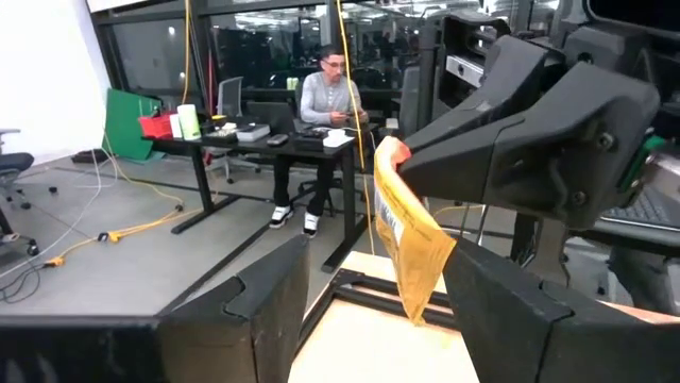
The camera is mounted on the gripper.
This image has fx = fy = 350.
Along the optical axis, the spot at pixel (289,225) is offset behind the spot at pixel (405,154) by 251 cm.
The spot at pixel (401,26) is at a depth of 319 cm.
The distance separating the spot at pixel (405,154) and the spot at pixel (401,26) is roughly 346 cm.
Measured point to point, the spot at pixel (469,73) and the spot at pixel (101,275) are 259 cm apart.
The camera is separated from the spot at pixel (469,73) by 20 cm.
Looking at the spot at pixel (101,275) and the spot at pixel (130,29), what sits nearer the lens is the spot at pixel (101,275).
